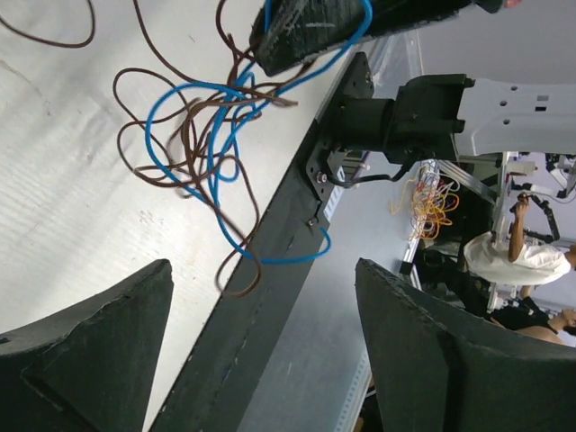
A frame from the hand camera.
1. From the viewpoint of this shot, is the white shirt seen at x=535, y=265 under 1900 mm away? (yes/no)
No
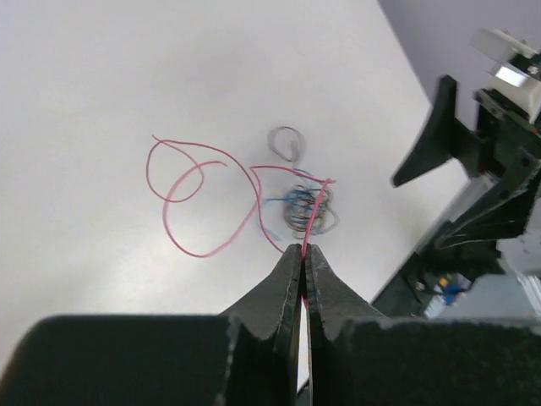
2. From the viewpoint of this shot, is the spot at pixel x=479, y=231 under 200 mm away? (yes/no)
No
